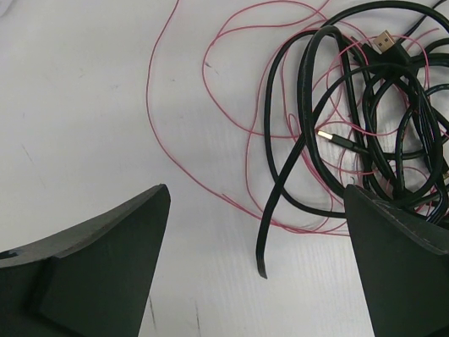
The straight-line distance between the gripper tips and the small connector at column 384, row 41 is 0.17 m.
